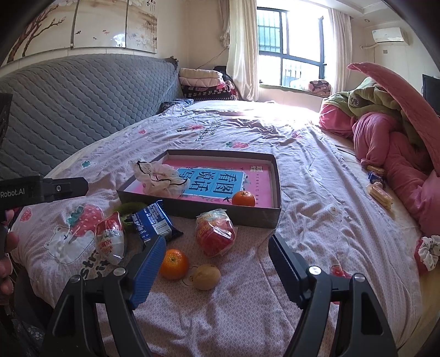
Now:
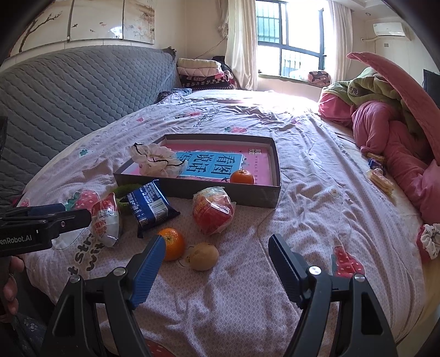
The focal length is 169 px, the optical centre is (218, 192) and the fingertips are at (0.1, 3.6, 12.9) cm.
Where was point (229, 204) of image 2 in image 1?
[231, 229]
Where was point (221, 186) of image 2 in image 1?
[223, 208]
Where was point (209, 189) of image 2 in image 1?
[211, 213]
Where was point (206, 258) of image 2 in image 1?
[208, 278]
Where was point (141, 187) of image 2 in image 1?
[145, 208]
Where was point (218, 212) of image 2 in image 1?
[221, 236]
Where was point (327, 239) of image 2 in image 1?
[325, 259]
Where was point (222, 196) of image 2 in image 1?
[224, 220]
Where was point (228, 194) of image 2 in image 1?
[230, 217]
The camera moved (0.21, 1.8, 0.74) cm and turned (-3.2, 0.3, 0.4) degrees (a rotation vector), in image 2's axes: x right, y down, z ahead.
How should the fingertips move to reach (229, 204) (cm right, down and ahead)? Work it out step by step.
In image 1: (231, 229)
Lens distortion: small
Without the rotation = (231, 229) rotated by (3.2, -0.3, -0.4) degrees = (230, 219)
Parallax in y = 219 − 204 = 15 px
Pixels from centre = 219 − 192 = 27 px
Depth = (focal length × move down − pixels from centre × move ahead) ÷ parallax = (169 × 1.8 − 27 × 0.74) ÷ 15 = (304.2 − 19.98) ÷ 15 = 284.22 ÷ 15 = 18.9 cm
Right of the camera = (x − centre x) × depth ÷ focal length = (229 − 218) × 18.9 ÷ 169 = 1.2 cm
Down from the camera = (y − centre y) × depth ÷ focal length = (204 − 192) × 18.9 ÷ 169 = 1.3 cm
Offset = (right, down, depth) − fingertips = (1.2, 1.3, 18.9) − (0.1, 3.6, 12.9) = (1.1, -2.3, 6.0) cm
If I closed now, would that point be between the fingertips? no
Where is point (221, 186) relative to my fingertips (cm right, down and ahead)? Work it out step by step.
In image 1: (223, 208)
Lens distortion: too large to triangulate
Depth by eye ≈ 24.0 cm
Right of the camera = (x − centre x) × depth ÷ focal length = (221 − 218) × 24.0 ÷ 169 = 0.4 cm
Down from the camera = (y − centre y) × depth ÷ focal length = (186 − 192) × 24.0 ÷ 169 = -0.9 cm
Offset = (right, down, depth) − fingertips = (0.4, -0.9, 24.0) − (0.1, 3.6, 12.9) = (0.3, -4.5, 11.1) cm
If I closed now, would that point be between the fingertips? no
